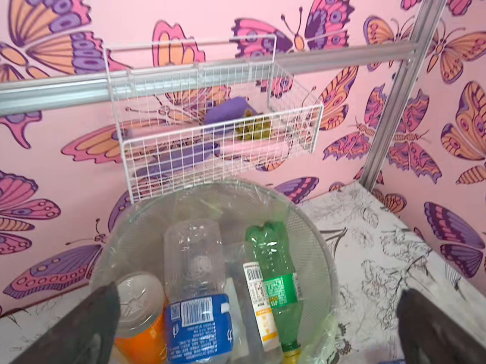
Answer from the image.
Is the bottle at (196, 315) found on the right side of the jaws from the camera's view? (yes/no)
no
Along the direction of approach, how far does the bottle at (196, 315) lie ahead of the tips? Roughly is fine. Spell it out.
eleven centimetres
